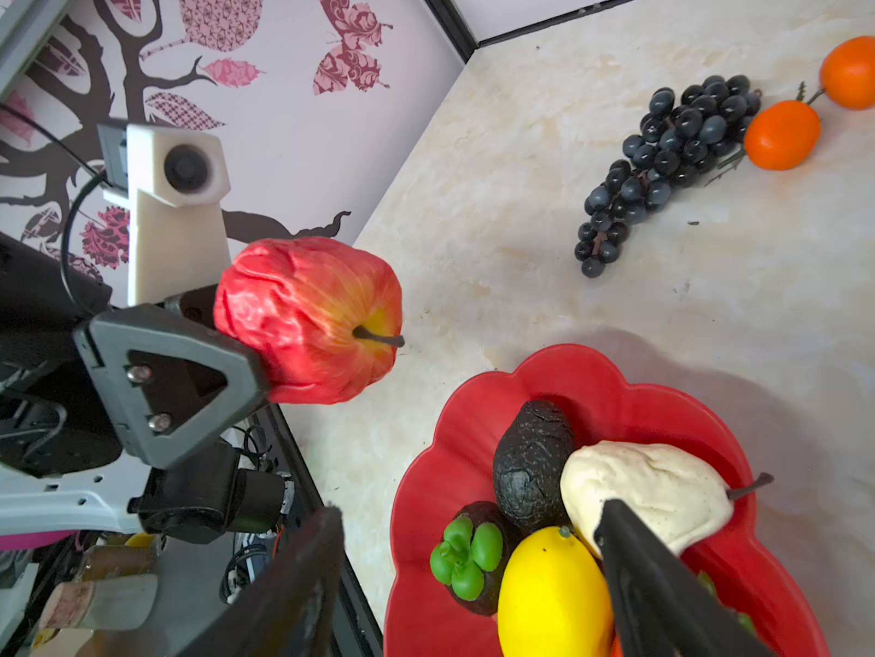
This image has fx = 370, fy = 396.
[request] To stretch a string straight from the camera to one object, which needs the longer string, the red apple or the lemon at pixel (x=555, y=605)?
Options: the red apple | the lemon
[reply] the lemon
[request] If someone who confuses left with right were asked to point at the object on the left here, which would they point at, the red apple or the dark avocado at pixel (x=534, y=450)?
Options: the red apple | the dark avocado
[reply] the dark avocado
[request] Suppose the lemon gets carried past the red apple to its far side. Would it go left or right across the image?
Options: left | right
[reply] left
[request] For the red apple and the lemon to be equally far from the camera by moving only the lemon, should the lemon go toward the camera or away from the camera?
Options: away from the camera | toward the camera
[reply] toward the camera
